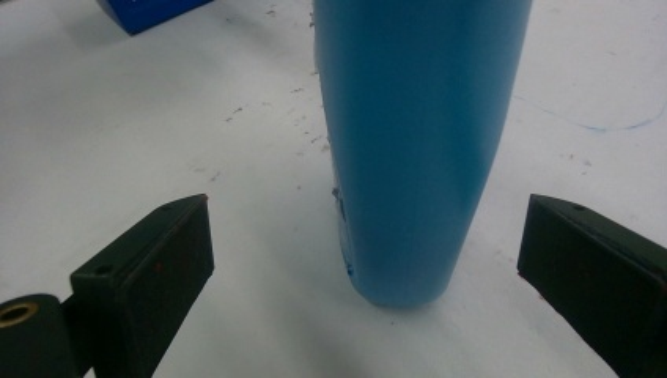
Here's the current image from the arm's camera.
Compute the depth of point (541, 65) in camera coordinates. 29 cm
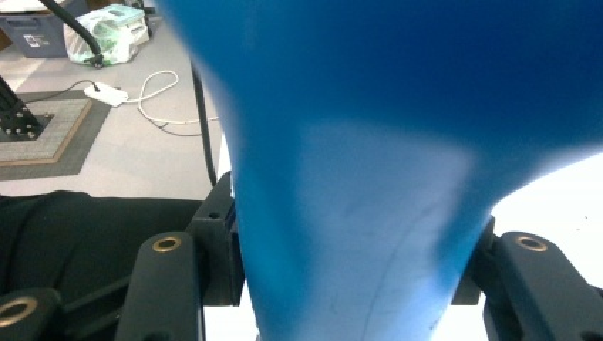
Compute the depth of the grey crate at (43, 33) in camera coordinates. 174 cm
